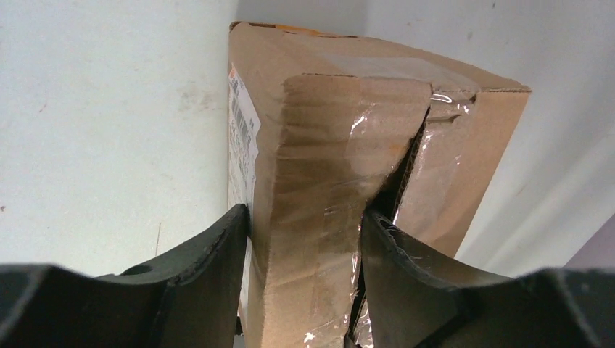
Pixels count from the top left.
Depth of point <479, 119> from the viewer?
Approximately 116 mm
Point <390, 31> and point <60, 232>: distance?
Approximately 258 mm
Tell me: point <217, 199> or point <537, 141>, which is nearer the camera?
Point <217, 199>
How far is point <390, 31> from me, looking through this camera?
Approximately 222 mm
